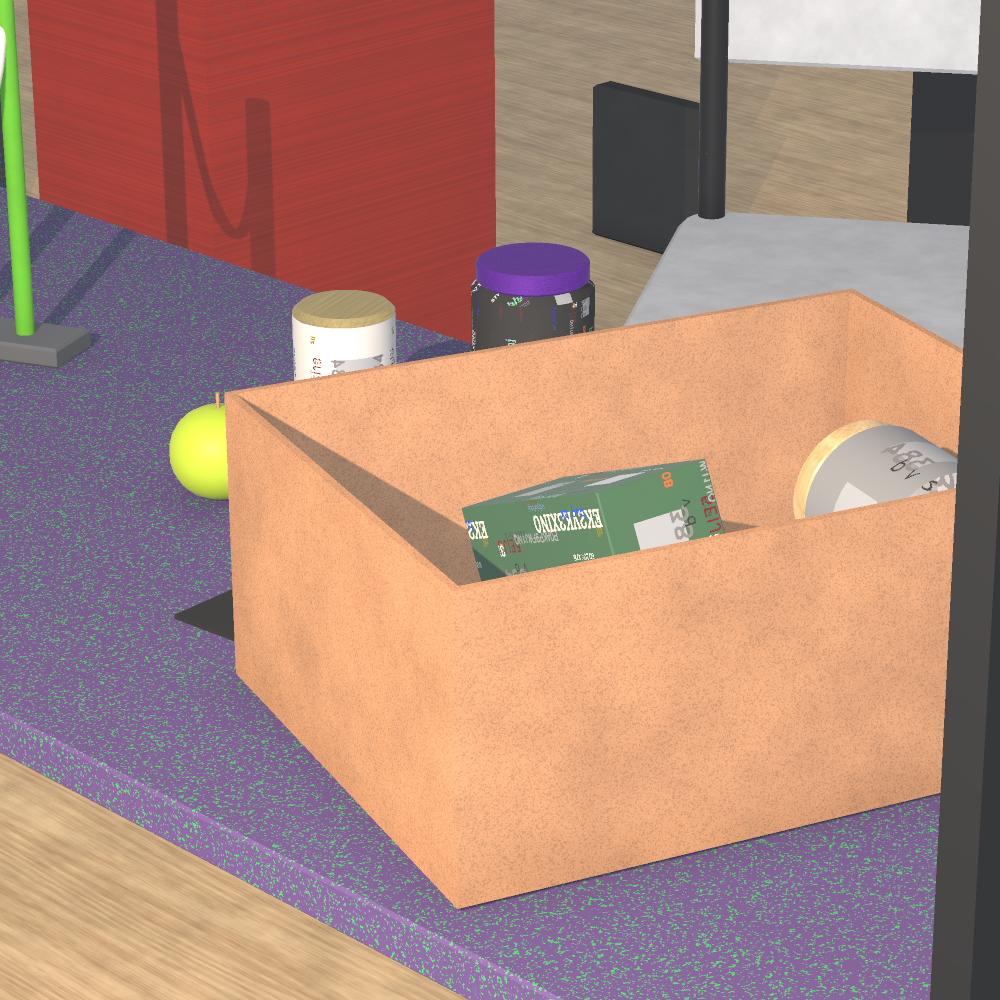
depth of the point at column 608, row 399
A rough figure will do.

1.9m.

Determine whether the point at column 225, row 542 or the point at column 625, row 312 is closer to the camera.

The point at column 225, row 542.

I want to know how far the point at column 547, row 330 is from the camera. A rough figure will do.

2.2m.

